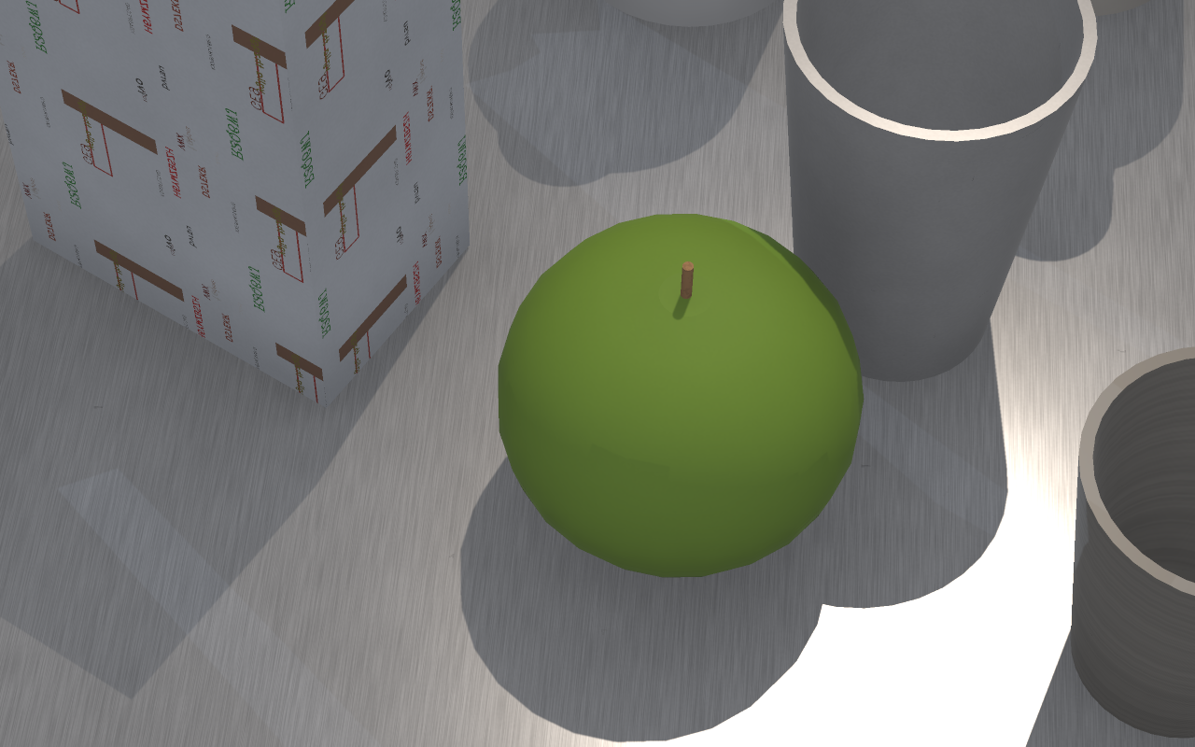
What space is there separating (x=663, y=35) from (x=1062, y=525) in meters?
0.183

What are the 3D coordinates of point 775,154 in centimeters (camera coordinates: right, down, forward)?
(4.7, -5.8, 73.2)

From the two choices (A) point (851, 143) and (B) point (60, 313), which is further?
(B) point (60, 313)

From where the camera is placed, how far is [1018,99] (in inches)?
25.97

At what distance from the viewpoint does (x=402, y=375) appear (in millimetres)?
689

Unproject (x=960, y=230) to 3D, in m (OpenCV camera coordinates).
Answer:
(0.083, -0.033, 0.630)

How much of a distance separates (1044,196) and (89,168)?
0.810ft

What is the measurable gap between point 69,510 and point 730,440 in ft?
0.557

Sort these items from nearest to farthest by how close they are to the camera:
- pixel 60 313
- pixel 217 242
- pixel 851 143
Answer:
pixel 851 143
pixel 217 242
pixel 60 313

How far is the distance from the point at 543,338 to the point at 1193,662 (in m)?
0.158

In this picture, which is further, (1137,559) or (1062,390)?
(1062,390)

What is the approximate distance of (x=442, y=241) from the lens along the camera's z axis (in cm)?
69.6

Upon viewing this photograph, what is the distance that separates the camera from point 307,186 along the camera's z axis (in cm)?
61.4

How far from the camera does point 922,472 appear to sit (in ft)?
2.213

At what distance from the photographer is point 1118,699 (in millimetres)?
627

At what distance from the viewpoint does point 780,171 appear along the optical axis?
2.390 feet

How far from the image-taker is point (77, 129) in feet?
2.143

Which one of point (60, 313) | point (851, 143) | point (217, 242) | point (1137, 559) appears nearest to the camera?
point (1137, 559)

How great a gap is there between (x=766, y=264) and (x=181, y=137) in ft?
0.444

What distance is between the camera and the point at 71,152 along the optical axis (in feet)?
2.178

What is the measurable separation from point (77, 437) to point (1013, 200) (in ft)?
0.766

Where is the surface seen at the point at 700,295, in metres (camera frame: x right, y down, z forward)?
(0.023, -0.017, 0.607)

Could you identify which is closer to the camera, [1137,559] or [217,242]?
[1137,559]
